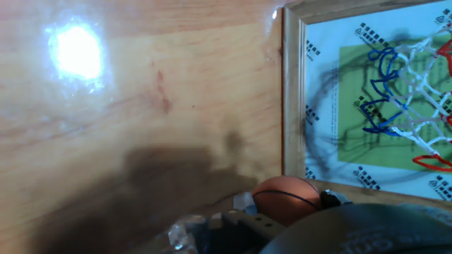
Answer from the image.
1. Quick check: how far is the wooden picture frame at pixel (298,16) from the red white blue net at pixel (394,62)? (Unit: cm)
13.4 centimeters
